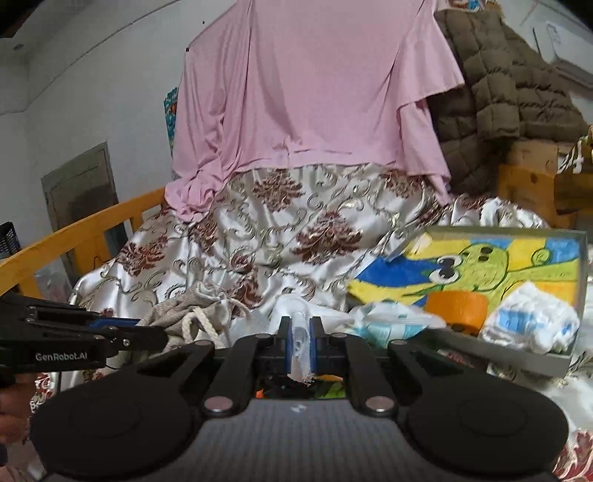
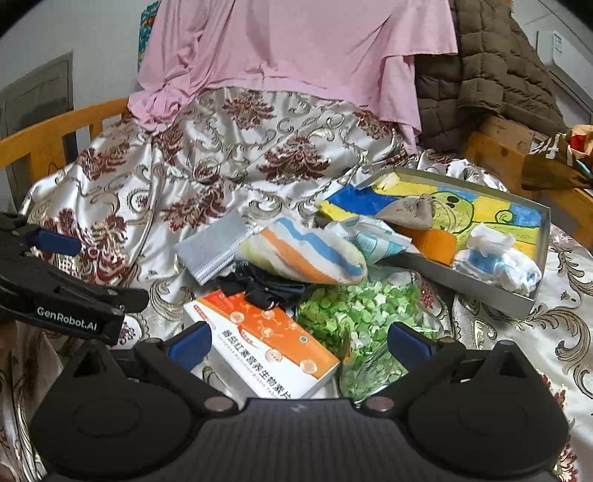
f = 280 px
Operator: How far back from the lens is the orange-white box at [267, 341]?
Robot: 22.0 centimetres
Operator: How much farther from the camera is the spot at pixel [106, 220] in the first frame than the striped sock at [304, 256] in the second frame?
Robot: 38.6 centimetres
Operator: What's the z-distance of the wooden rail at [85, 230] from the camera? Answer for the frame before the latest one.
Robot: 54.7 centimetres
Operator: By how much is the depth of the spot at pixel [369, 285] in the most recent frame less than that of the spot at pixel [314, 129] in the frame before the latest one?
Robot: 71.3 centimetres
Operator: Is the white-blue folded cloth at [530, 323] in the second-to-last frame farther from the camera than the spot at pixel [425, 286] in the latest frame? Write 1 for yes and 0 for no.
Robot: 0
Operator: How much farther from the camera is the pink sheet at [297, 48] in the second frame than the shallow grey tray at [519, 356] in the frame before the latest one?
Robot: 63.0 centimetres
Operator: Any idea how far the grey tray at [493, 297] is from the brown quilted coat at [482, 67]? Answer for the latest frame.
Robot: 66.3 centimetres
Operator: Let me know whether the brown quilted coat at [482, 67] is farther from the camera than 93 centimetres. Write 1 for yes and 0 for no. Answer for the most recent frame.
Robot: 0
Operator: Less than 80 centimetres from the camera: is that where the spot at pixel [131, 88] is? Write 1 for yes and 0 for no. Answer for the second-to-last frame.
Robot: 0
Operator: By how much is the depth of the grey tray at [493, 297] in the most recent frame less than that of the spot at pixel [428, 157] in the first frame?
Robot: 45.8 centimetres
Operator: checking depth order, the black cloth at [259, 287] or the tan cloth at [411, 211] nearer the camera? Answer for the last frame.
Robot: The black cloth
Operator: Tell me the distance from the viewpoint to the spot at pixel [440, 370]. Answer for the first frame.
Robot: 7.1 centimetres
